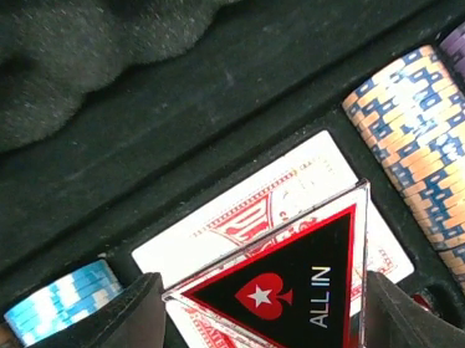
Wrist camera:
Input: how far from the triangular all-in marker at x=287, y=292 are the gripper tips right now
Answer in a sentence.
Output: The gap from the gripper tips to the triangular all-in marker at x=287, y=292 is around 0.7 cm.
